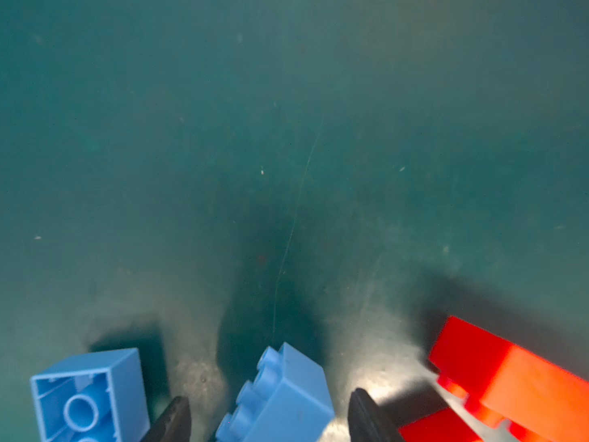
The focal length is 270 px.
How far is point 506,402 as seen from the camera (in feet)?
0.287

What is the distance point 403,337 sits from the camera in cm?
11.2

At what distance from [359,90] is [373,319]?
8.5 cm

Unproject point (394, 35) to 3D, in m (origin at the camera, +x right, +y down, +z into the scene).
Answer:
(0.037, -0.066, 0.113)

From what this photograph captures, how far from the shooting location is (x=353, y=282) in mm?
112

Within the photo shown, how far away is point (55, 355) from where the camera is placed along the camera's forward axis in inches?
4.26

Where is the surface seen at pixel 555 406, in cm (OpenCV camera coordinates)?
(7.8, 5.2, 8.8)

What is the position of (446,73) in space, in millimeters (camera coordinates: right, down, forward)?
(56, -52, 113)

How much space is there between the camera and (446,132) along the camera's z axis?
0.113 m

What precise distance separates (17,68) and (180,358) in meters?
0.136

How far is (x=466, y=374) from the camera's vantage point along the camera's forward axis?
0.095m

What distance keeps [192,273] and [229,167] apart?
0.146 feet

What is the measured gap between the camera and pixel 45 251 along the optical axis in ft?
0.355

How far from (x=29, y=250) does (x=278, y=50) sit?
0.134m

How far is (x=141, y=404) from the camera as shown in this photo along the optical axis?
102 mm

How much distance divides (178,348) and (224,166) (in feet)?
0.245

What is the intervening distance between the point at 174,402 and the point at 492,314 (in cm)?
12.1

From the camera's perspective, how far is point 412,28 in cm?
11.3
